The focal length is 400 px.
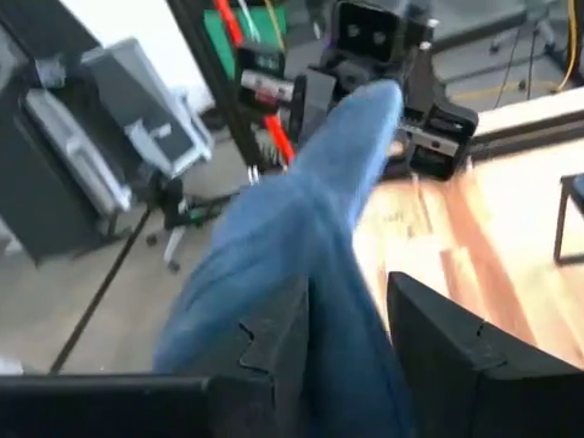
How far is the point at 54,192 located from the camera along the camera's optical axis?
280.7 centimetres

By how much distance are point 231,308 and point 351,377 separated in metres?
0.038

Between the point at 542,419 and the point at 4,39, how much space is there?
10.609 feet

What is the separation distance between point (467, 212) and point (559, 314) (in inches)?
9.41

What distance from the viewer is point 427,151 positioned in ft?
0.952

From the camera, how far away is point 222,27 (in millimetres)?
658

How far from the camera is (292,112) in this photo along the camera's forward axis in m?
0.302

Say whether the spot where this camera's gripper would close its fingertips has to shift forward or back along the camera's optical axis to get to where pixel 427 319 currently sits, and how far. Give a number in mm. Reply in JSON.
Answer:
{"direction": "back", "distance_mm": 33}

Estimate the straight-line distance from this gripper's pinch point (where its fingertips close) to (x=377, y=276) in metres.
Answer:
0.556

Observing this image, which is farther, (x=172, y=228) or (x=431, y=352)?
(x=172, y=228)

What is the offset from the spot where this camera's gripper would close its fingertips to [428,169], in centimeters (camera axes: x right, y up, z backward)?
(9.0, 5.7, -19.1)

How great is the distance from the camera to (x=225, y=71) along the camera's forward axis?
72.5 cm

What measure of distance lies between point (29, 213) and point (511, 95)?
3.495 m

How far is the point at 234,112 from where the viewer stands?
0.768 metres

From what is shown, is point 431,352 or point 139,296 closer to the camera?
point 431,352

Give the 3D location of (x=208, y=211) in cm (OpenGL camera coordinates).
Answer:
(-20.1, 1.9, -97.3)

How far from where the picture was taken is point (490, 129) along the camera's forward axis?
0.833 m

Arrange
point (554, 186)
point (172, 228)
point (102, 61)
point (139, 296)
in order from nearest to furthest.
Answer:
1. point (554, 186)
2. point (172, 228)
3. point (102, 61)
4. point (139, 296)

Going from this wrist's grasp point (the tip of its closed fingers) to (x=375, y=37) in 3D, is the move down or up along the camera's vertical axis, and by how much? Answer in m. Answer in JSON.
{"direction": "up", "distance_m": 0.147}

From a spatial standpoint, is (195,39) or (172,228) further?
(172,228)

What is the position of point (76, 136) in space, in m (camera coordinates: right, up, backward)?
(-1.146, 0.437, -2.148)

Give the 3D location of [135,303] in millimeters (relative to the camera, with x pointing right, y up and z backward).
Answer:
(-905, -492, -2335)

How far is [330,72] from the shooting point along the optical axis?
0.929 feet

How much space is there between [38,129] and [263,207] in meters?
3.012

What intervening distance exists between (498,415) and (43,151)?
3098 millimetres

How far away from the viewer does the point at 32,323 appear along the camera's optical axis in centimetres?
258.7

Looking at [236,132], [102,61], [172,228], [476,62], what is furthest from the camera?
[476,62]
